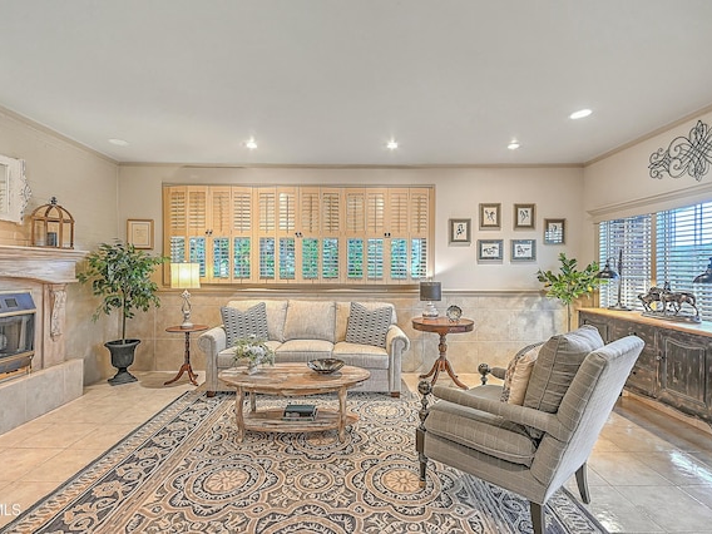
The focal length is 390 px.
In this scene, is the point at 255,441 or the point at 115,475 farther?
the point at 255,441

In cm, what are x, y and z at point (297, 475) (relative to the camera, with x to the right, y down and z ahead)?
(-39, 139, 256)

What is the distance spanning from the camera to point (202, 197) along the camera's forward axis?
5.24 metres

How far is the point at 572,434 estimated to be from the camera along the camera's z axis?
1827 mm

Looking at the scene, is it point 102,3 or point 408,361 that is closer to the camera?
point 102,3

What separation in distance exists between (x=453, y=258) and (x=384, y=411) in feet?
7.80

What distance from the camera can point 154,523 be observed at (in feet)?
6.84

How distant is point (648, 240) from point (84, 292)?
20.8 ft

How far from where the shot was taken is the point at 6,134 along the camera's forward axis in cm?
350

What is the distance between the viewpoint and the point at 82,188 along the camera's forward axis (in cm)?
450

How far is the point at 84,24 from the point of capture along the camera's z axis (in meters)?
2.20

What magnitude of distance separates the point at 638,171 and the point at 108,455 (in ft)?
18.3

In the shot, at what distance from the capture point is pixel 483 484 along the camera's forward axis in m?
2.48

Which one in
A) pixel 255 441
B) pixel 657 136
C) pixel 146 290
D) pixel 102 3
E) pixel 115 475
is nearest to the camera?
pixel 102 3

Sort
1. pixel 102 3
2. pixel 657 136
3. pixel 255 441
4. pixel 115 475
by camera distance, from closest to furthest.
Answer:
pixel 102 3, pixel 115 475, pixel 255 441, pixel 657 136

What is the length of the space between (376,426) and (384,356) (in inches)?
35.6

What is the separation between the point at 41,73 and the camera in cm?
278

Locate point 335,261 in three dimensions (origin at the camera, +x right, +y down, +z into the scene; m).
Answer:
(-0.28, -0.08, 5.23)

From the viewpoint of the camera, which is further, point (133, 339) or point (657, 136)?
point (133, 339)

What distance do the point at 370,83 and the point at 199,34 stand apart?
118 centimetres

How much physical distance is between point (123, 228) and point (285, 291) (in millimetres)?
2339

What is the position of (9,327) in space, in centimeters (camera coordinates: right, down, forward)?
(-311, 55, 348)

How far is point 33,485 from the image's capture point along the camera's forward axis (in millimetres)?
2431
